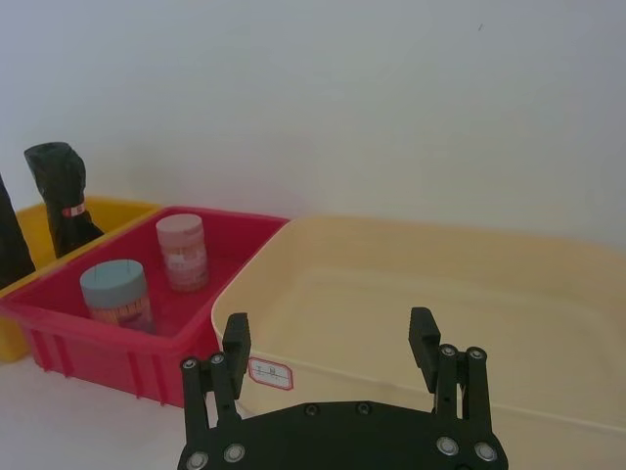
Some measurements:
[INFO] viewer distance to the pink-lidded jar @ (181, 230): 41.4 centimetres.
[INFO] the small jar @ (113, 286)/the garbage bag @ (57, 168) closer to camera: The small jar.
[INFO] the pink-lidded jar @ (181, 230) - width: 4.5 centimetres.
